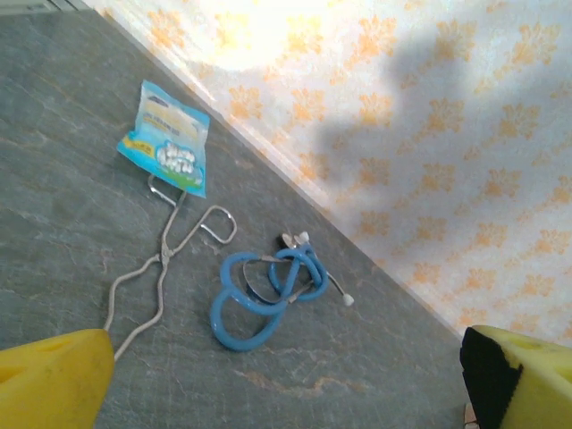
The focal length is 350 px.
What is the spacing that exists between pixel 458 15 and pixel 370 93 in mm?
133

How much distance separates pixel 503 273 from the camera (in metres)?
0.605

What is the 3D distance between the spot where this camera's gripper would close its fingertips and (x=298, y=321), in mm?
289

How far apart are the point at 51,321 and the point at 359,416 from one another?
294mm

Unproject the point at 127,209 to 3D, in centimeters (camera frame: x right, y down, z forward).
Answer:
(-13.3, -0.5, 30.3)

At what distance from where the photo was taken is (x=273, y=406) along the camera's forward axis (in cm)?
28.9

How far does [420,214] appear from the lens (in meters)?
0.570

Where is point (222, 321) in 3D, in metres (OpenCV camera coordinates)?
(-0.051, 0.091, 0.302)

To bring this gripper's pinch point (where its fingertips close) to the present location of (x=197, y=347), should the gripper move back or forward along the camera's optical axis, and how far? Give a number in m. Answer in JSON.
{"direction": "forward", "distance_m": 0.179}

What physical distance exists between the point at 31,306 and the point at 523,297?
0.722 metres

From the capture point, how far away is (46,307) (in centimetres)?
21.6

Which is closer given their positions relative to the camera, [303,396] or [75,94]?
[303,396]

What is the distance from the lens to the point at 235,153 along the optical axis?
0.487 meters

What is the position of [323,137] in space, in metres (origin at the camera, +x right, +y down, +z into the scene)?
(0.062, -0.117, 0.527)

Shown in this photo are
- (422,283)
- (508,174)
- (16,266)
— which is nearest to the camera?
(16,266)

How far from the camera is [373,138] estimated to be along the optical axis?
0.517m

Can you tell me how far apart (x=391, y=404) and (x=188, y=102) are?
0.457m

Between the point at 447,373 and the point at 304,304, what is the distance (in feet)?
1.005

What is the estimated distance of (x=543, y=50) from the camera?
424 millimetres

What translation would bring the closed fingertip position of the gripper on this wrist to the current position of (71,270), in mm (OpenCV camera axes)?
(-146, 3, 146)

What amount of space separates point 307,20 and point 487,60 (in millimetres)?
234

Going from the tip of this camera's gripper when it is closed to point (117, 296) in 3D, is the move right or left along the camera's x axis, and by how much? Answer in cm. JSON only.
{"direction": "left", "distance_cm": 12.0}

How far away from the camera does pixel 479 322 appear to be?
26.33 inches

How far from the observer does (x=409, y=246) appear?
1.980ft

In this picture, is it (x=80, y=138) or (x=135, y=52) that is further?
(x=135, y=52)

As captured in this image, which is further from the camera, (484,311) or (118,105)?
(484,311)

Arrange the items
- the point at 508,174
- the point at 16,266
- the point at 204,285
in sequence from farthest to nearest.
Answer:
the point at 508,174
the point at 204,285
the point at 16,266
